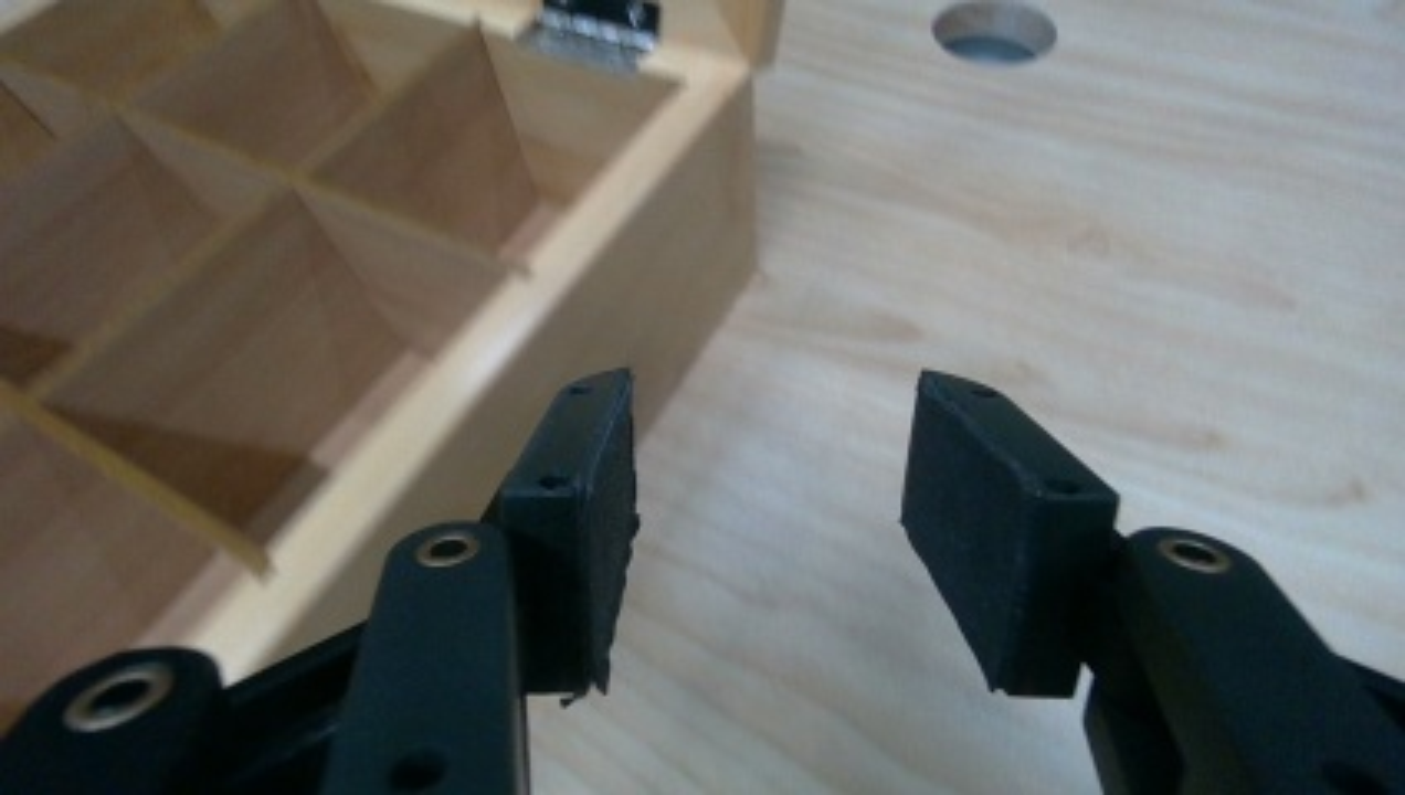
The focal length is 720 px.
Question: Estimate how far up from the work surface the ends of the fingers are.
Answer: 3.2 inches

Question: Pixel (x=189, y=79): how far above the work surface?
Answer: 2.7 inches

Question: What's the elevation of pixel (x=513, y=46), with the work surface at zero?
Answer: 2.8 inches

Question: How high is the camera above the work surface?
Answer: 7.0 inches

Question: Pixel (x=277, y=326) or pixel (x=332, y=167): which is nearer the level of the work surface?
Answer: pixel (x=277, y=326)

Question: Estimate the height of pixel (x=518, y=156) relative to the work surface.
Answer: 1.2 inches

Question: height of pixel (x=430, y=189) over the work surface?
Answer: 1.8 inches

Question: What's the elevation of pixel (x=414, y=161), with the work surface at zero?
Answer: 2.2 inches

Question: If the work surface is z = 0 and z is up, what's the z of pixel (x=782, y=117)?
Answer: 0.0 inches

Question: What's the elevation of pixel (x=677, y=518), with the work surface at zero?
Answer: 0.0 inches

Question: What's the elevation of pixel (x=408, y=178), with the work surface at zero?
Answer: 2.1 inches

